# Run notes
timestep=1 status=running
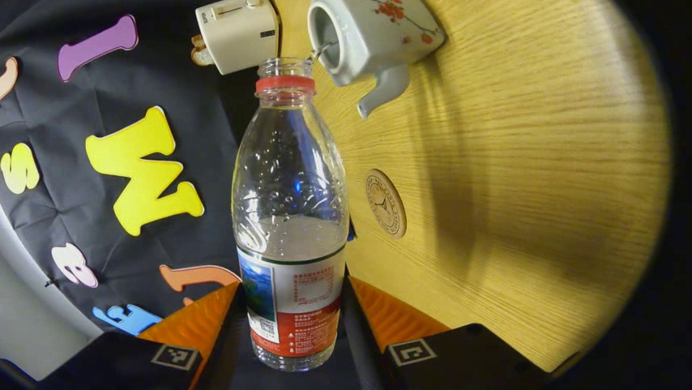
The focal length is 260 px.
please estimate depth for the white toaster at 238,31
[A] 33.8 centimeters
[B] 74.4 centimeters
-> [A]
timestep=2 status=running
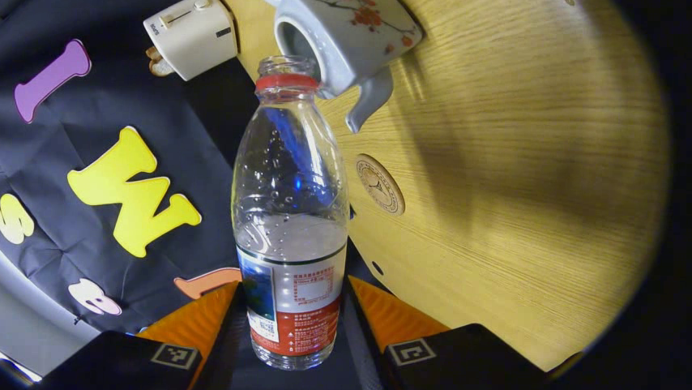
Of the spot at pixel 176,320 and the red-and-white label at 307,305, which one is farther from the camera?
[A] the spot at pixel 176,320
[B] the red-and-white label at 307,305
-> [B]
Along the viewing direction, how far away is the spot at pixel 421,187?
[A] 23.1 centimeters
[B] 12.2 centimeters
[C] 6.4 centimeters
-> [A]
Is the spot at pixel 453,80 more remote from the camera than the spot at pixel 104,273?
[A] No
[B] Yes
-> [A]
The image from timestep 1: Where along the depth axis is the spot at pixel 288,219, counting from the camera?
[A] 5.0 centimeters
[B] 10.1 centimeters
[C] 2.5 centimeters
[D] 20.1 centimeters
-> [B]
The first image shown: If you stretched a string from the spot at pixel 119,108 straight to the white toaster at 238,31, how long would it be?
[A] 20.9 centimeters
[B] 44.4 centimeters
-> [B]
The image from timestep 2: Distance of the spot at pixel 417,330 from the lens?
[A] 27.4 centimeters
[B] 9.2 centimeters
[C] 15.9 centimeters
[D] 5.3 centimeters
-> [B]
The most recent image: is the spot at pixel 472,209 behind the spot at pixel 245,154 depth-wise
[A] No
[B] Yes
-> [B]
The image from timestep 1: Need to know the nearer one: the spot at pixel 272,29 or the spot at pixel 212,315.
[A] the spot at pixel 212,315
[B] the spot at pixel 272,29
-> [A]
